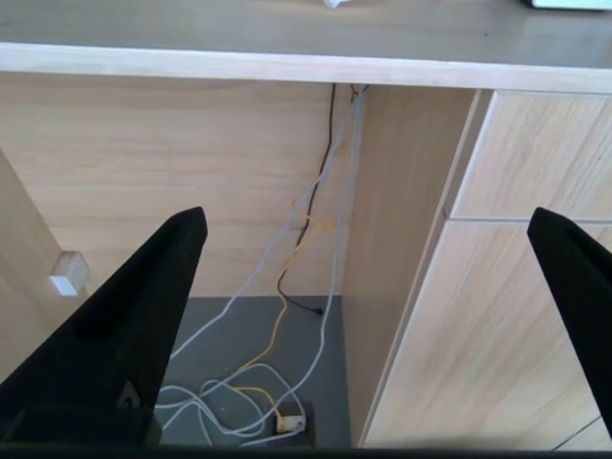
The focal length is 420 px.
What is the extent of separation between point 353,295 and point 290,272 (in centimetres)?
27.8

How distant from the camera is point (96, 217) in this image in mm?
1039

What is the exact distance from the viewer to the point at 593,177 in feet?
1.19

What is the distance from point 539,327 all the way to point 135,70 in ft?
1.72

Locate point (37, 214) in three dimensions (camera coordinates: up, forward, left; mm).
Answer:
(32, 1000, 609)

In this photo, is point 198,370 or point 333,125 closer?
point 333,125

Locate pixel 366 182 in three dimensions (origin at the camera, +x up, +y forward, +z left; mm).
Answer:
(87, 794, -116)

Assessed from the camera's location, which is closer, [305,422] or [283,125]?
[283,125]

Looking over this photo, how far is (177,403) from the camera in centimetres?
105.4

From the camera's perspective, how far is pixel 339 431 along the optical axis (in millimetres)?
1008

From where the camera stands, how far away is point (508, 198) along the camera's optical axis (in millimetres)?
381

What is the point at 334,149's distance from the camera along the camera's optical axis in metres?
0.86

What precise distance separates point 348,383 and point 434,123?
808mm

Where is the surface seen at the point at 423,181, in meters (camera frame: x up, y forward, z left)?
(0.050, 0.436, -0.125)

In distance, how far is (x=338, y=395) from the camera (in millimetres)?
1057

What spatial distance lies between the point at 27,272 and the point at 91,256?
0.18 m

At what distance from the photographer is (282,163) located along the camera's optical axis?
0.91 meters

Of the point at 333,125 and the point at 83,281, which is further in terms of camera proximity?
the point at 83,281

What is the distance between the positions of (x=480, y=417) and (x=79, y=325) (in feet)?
2.60

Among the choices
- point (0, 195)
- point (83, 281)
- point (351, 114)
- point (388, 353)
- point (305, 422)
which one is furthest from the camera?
point (83, 281)

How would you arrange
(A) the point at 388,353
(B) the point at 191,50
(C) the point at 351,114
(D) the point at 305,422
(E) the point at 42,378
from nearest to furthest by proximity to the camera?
(E) the point at 42,378 → (B) the point at 191,50 → (A) the point at 388,353 → (C) the point at 351,114 → (D) the point at 305,422

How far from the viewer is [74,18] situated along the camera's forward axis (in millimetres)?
298

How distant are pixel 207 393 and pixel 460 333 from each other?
76.0 centimetres
